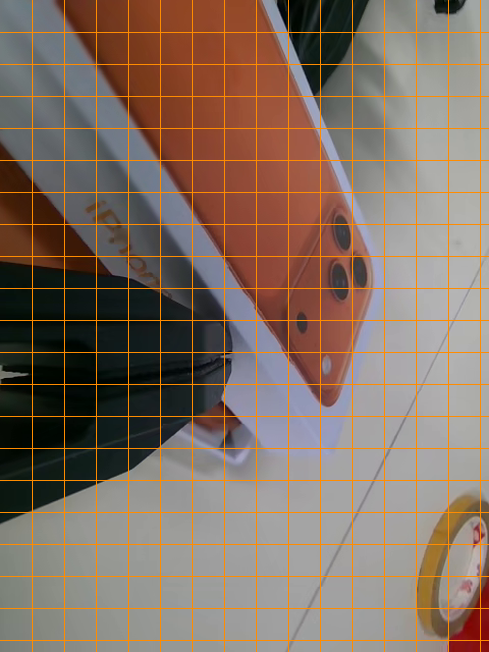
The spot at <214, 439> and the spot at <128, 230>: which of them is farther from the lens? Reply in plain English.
The spot at <214, 439> is the farther one.

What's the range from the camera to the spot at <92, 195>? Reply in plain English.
0.084 m or so.

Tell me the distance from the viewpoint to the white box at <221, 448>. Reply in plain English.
Looks like 0.168 m.

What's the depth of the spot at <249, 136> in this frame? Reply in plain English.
It's about 0.106 m away.

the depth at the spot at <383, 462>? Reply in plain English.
It's 0.257 m away.

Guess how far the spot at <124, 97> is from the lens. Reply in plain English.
The depth is 0.077 m.

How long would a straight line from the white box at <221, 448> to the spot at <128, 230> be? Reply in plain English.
Roughly 0.110 m in a straight line.

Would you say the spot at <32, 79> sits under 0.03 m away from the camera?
Nope.

